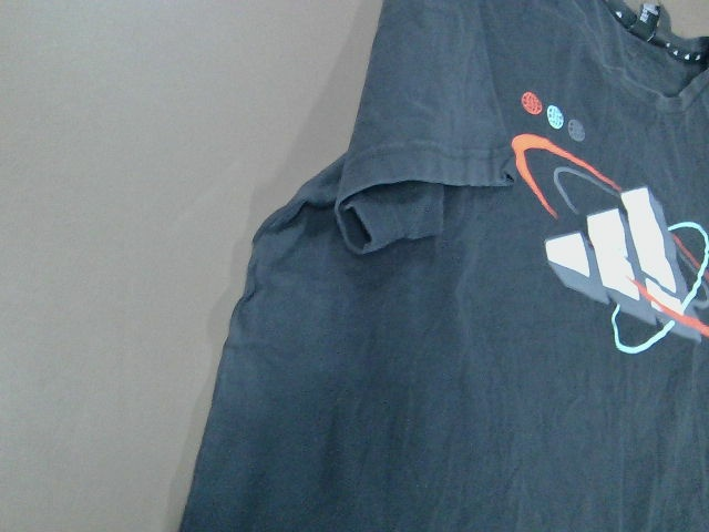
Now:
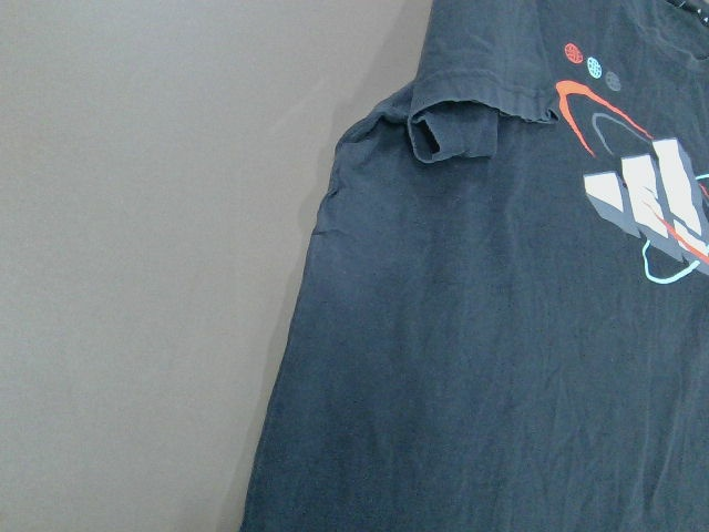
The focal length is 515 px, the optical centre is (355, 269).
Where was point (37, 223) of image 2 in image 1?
out of view
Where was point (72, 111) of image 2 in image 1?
out of view
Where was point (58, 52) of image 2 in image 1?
out of view
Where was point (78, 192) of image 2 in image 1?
out of view
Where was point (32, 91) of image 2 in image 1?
out of view
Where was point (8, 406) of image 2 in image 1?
out of view
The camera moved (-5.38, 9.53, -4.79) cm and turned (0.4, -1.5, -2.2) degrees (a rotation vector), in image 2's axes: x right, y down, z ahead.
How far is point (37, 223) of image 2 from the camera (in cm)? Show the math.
Same point in image 1: out of view, so can't triangulate
Depth by eye ≈ 21.2 cm
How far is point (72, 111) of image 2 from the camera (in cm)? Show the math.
Same point in image 1: out of view, so can't triangulate
Depth by eye ≈ 23.0 cm
